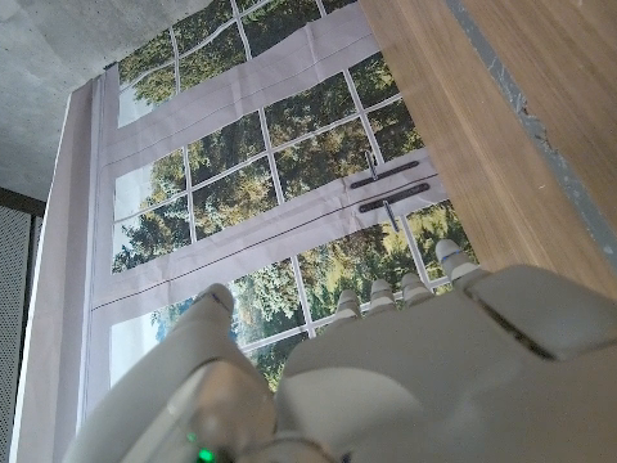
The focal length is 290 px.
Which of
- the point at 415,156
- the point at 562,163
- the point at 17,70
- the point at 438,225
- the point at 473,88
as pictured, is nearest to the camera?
the point at 562,163

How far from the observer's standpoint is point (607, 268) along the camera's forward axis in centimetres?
17.3

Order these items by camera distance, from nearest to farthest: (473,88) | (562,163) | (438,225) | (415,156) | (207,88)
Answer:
(562,163), (473,88), (438,225), (415,156), (207,88)

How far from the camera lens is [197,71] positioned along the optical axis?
2.456 feet

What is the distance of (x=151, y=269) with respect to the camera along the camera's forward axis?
0.595 metres

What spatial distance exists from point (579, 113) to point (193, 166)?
2.100 feet

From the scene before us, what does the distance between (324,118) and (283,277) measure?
0.983 ft

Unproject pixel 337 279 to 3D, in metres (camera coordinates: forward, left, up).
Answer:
(0.467, -0.048, -0.073)

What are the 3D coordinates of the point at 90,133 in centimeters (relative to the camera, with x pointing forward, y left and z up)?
(81.0, 58.4, 24.2)

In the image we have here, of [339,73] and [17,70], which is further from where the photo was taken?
[17,70]

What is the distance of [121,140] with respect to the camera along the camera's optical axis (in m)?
0.757

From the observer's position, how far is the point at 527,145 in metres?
0.214

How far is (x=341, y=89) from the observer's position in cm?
58.8

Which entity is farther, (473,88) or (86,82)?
(86,82)

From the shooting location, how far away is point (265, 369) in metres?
0.462

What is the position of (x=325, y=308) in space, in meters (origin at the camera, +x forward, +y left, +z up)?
(0.460, -0.029, -0.114)

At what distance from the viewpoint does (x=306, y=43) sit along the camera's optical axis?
655 millimetres

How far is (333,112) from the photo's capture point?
575mm

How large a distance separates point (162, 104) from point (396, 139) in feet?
1.945

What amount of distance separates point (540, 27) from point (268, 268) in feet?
1.441

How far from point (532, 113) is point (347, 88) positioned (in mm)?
439

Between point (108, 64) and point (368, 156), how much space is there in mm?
891

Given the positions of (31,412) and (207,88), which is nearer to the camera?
(31,412)
